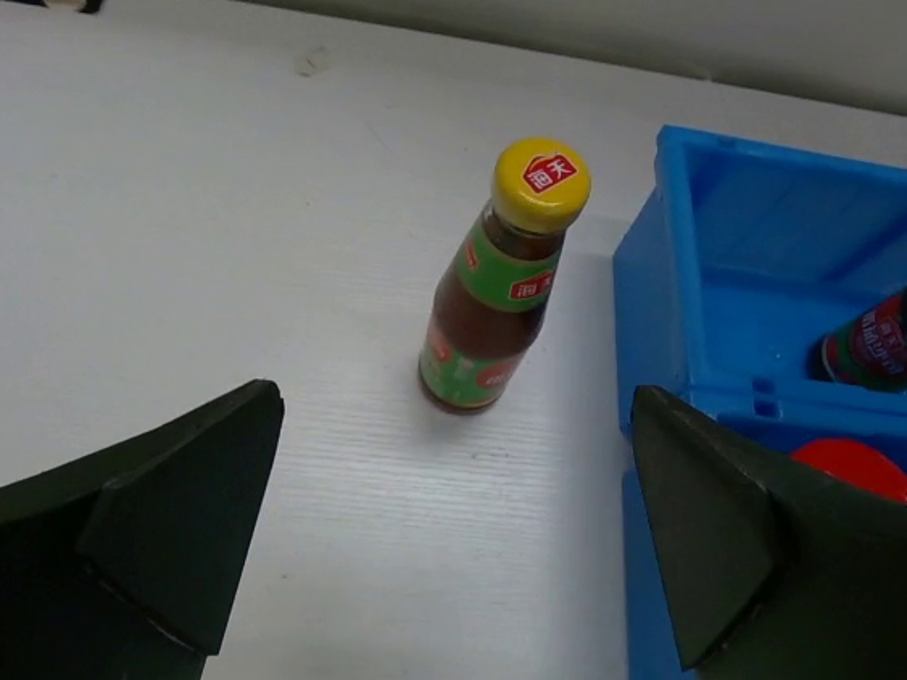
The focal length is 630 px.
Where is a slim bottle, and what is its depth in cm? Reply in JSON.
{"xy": [495, 284], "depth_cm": 24.7}
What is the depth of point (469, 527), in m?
0.343
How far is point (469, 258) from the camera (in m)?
0.250
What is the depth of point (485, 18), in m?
0.517
